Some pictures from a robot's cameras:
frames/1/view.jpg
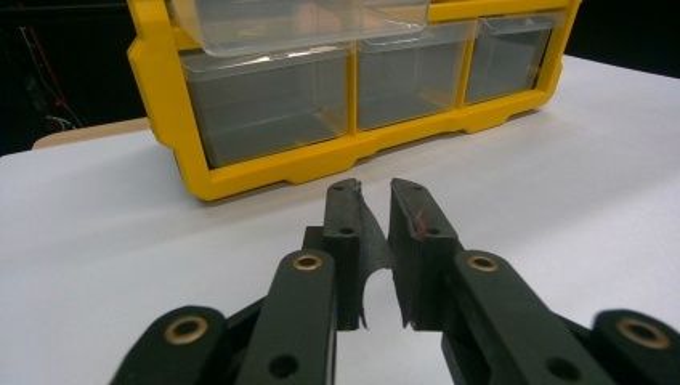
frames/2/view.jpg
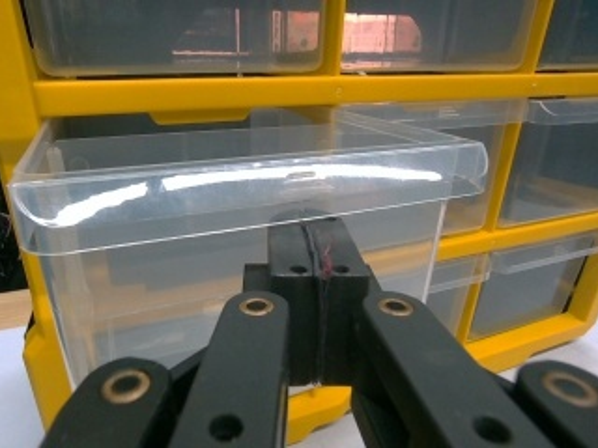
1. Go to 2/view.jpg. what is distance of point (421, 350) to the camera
6.5 cm
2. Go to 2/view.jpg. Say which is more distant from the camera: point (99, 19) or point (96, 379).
point (99, 19)
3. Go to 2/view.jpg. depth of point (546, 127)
25.4 cm
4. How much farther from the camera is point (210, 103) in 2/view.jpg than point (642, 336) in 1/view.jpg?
10.0 cm
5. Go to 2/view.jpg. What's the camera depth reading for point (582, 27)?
23.7 cm
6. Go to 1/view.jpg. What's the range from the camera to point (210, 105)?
22.7 cm
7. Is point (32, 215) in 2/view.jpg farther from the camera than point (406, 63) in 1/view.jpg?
nope
